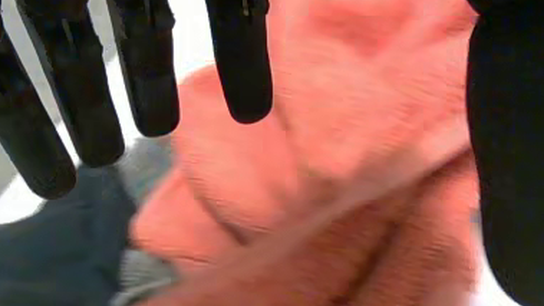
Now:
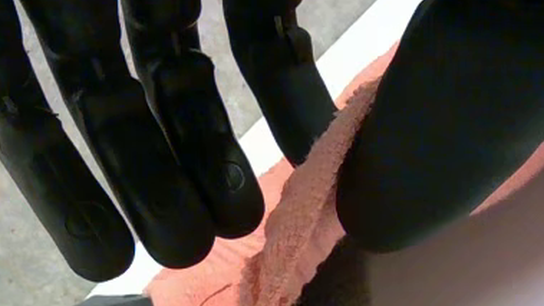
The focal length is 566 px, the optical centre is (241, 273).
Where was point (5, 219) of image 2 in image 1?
out of view
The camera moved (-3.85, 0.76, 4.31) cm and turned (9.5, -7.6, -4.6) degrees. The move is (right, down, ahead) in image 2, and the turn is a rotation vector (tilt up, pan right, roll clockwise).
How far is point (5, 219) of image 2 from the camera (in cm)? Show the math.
In image 1: out of view, so can't triangulate
Estimated depth ≈ 54.5 cm
